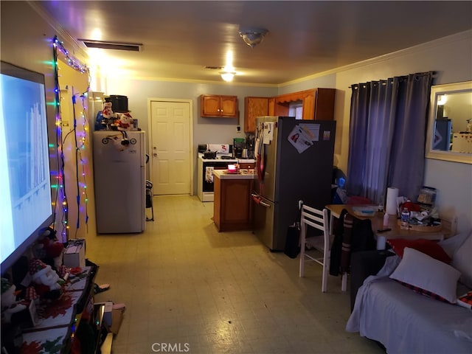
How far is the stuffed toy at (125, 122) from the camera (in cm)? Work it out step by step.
Opposite edges: (125, 112), (125, 130)
Physical size ≈ 23.6 cm
Size in pixels = 130 - 112 = 18 px
Focal length ≈ 320 px
Distance = focal length · physical size / size in pixels = 320 · 23.6 / 18 = 419.6 cm
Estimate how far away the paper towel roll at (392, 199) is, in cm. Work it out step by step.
Opposite edges: (393, 187), (390, 215)
Physical size ≈ 27.0 cm
Size in pixels = √((393 - 390)² + (215 - 187)²) = 28 px
Distance = focal length · physical size / size in pixels = 320 · 27.0 / 28 = 308.6 cm
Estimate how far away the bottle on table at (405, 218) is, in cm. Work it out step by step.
Opposite edges: (405, 208), (405, 229)
Physical size ≈ 18.4 cm
Size in pixels = 229 - 208 = 21 px
Distance = focal length · physical size / size in pixels = 320 · 18.4 / 21 = 280.4 cm
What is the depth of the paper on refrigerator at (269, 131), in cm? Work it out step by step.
Opposite edges: (269, 121), (268, 144)
Physical size ≈ 27.2 cm
Size in pixels = √((269 - 268)² + (144 - 121)²) = 23 px
Distance = focal length · physical size / size in pixels = 320 · 27.2 / 23 = 378.4 cm
